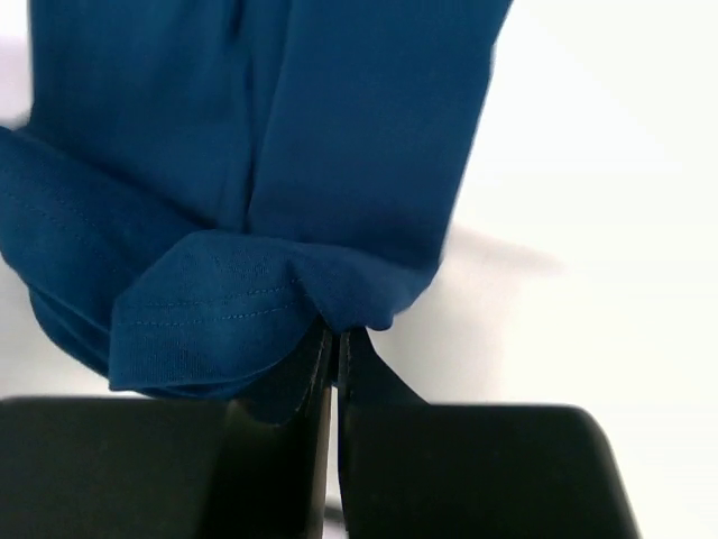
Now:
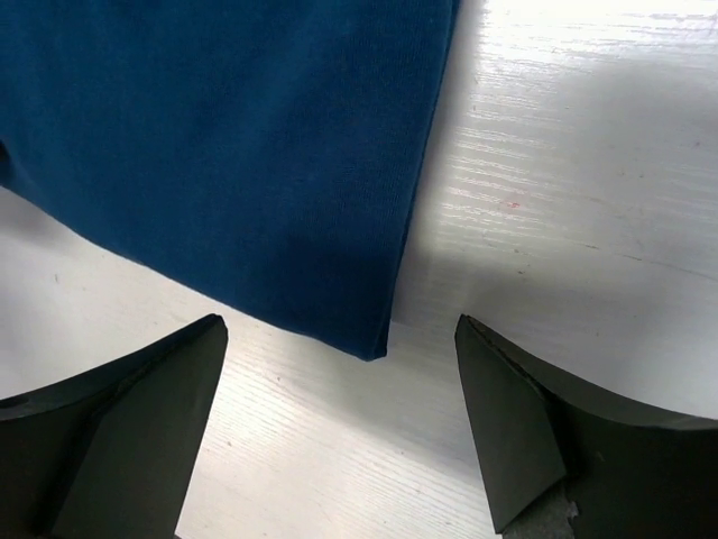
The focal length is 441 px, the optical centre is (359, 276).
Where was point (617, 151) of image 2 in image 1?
out of view
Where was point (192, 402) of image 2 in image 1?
on the gripper
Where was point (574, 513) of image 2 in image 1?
on the gripper
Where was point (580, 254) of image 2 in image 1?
out of view
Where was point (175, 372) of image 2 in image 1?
on the gripper
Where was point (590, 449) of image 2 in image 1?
on the gripper
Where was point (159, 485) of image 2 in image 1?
on the gripper
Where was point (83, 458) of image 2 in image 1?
on the gripper
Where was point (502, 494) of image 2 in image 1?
on the gripper
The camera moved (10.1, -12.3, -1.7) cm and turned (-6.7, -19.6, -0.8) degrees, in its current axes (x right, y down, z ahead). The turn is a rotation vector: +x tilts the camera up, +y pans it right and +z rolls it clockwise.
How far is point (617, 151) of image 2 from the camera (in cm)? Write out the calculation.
In image 1: out of view, so can't triangulate
Depth by eye ≈ 10.8 cm
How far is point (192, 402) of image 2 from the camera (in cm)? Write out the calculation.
In image 1: it moves with the camera, so can't triangulate
Depth by eye ≈ 11.8 cm
